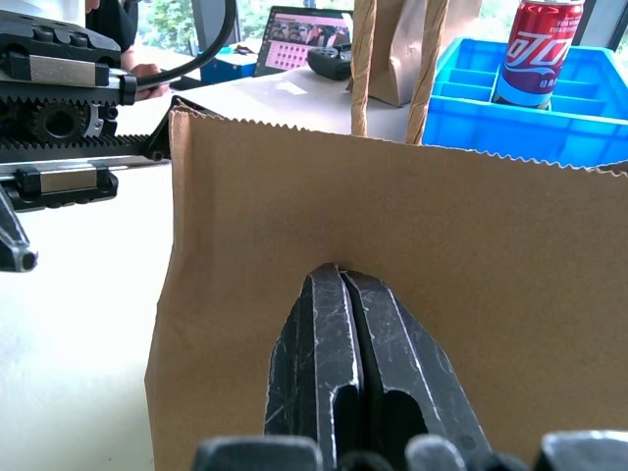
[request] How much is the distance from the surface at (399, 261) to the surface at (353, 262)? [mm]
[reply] ~12 millimetres
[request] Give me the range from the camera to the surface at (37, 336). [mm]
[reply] ~225 millimetres
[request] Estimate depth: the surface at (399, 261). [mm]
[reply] ~99 millimetres
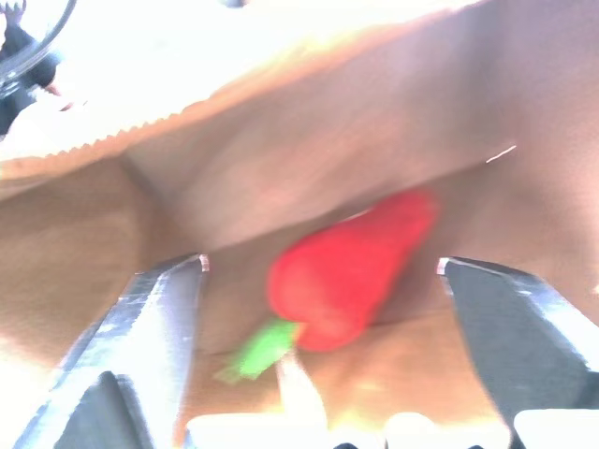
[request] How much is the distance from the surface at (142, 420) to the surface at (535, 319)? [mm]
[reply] ~75 millimetres
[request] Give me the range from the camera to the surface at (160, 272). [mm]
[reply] ~80 millimetres
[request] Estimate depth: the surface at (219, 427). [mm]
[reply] ~55 millimetres
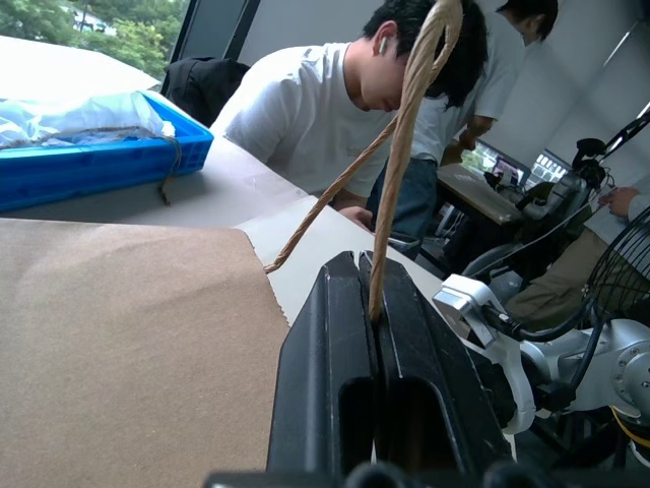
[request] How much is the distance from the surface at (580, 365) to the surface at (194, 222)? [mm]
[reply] ~386 millimetres
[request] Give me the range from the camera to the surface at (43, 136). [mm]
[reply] ~319 millimetres
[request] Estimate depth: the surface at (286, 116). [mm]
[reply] ~822 millimetres
